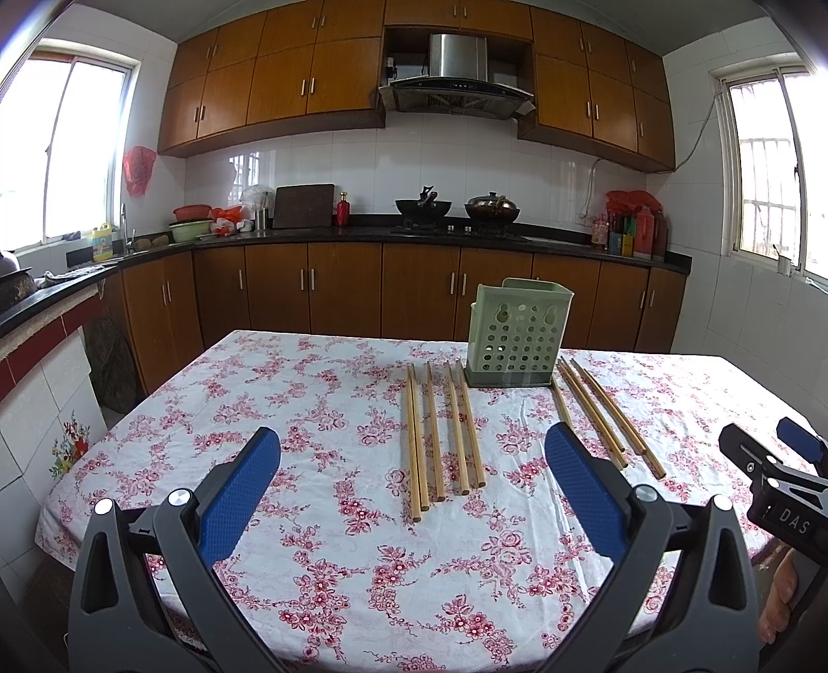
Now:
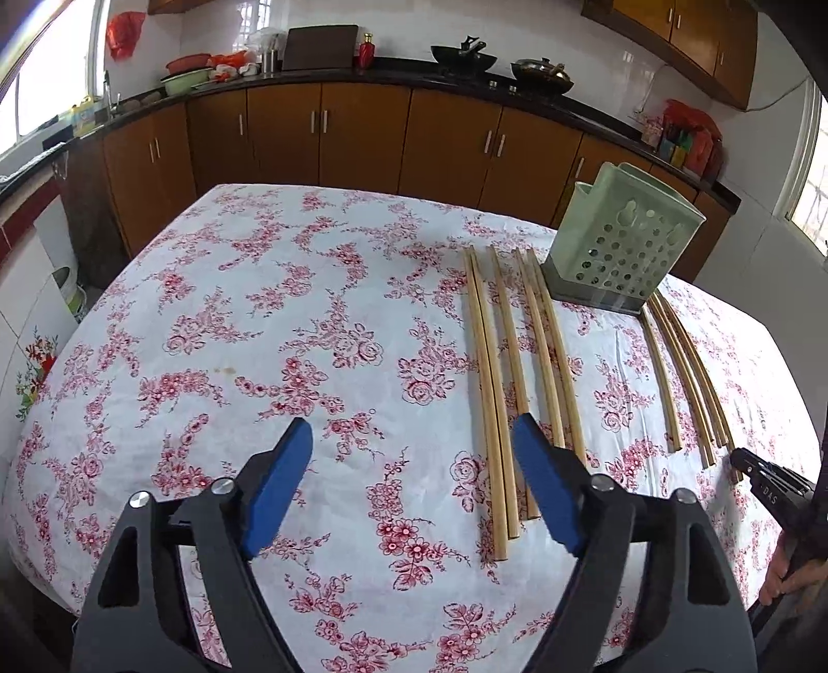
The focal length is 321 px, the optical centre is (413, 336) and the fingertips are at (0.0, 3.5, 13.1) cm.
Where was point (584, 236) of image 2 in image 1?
[478, 338]
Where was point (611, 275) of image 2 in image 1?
[510, 360]
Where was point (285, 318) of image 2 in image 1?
[289, 408]
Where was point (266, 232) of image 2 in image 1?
[274, 363]
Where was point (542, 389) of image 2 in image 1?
[452, 436]
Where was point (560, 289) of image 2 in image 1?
[475, 380]
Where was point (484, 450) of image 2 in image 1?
[407, 466]
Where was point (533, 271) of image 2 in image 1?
[458, 374]
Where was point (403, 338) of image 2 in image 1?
[361, 416]
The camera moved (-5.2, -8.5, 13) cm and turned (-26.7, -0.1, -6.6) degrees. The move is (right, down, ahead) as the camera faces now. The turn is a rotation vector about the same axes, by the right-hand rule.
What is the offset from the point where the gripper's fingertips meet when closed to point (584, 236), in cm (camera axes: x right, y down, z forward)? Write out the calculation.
In image 1: (478, 338)
Lens distortion: too large to triangulate
Depth by eye ≈ 23.4 cm
Right of the camera ≈ 14.5 cm
Down from the camera ≈ -8.5 cm
Offset = (right, down, depth) - fingertips = (14.5, -8.5, 23.4) - (0.0, 3.5, 13.1) = (14.5, -12.0, 10.3) cm
Is that point where the fingertips would close? no
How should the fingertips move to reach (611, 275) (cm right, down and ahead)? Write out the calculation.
In image 1: (510, 360)
Lens distortion: too large to triangulate
Depth by eye ≈ 25.9 cm
Right of the camera ≈ 18.9 cm
Down from the camera ≈ -5.9 cm
Offset = (right, down, depth) - fingertips = (18.9, -5.9, 25.9) - (0.0, 3.5, 13.1) = (18.9, -9.4, 12.8) cm
Is that point where the fingertips would close? no
